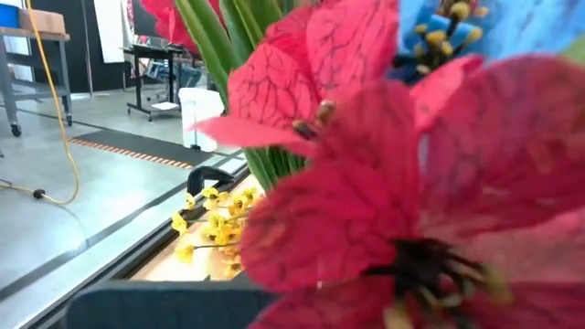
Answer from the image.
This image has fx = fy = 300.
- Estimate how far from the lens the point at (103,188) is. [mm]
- Approximately 2193 mm.
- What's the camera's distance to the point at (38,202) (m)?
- The camera is 1.929 m from the point at (38,202).
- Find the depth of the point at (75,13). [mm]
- Approximately 3659 mm.
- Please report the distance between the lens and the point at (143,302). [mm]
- It's roughly 35 mm from the lens.
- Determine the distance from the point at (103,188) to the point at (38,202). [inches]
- Just about 14.8 in.
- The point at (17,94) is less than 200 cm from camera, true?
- No.
